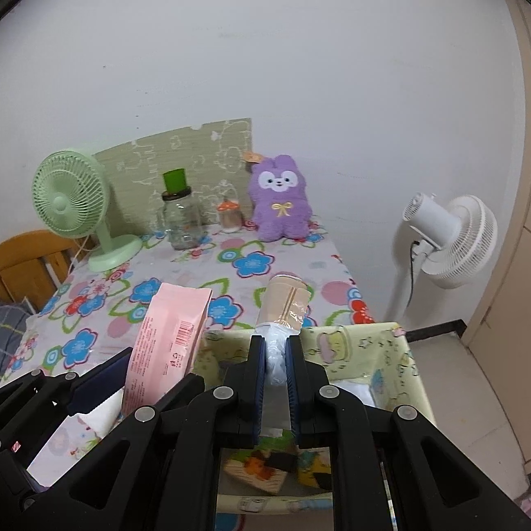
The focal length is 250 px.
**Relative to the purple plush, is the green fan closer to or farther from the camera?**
Closer.

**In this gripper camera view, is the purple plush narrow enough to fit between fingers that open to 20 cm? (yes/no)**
Yes.

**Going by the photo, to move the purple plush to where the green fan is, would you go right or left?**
Left.

